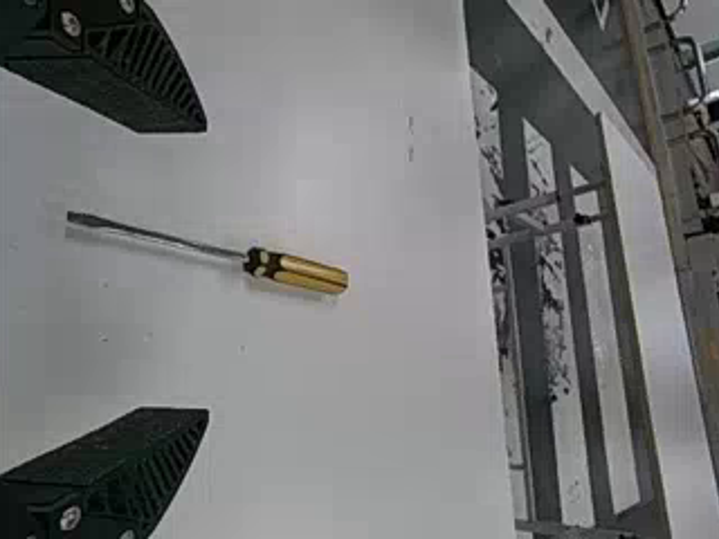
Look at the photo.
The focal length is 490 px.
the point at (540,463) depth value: 217 cm.
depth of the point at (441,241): 50 cm.
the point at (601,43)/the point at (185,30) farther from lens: The point at (601,43).
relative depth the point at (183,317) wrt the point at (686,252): -546 cm.
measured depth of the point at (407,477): 39 cm.
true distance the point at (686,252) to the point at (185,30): 681 cm.
